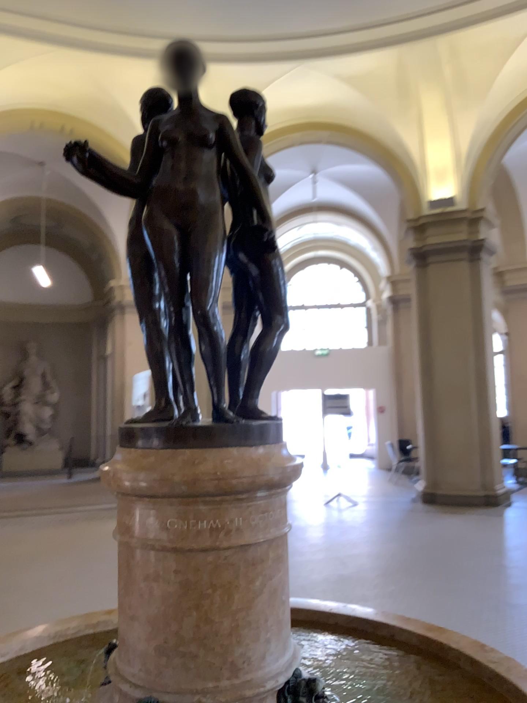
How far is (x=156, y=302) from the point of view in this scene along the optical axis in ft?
4.96

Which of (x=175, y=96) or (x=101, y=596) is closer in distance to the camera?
(x=175, y=96)

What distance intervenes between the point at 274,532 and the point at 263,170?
956 millimetres

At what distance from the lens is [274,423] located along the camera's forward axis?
5.04 ft

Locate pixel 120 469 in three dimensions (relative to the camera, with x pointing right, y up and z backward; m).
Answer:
(-0.34, -0.28, -1.40)

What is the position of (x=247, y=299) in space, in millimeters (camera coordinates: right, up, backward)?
(-51, 146, -1717)

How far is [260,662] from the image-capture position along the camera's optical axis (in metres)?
1.39

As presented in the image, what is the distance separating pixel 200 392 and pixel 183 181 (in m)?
0.52

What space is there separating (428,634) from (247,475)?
1.13 metres

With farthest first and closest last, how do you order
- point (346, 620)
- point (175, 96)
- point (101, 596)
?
point (101, 596), point (346, 620), point (175, 96)

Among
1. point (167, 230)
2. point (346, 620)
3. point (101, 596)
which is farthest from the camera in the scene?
point (101, 596)

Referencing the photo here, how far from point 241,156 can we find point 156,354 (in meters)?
0.57

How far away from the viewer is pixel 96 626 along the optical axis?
2230 millimetres

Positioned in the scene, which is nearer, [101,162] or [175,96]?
[101,162]

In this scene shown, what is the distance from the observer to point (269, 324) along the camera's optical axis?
164cm

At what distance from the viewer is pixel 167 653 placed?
1.34m

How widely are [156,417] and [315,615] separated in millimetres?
1271

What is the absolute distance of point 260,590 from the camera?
1.41 m

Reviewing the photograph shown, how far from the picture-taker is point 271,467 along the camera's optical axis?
4.62 feet

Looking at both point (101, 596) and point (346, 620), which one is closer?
point (346, 620)

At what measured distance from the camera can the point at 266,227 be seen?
5.11ft

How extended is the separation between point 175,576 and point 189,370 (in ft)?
1.58

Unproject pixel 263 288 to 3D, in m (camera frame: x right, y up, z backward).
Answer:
(0.00, 0.17, -1.64)
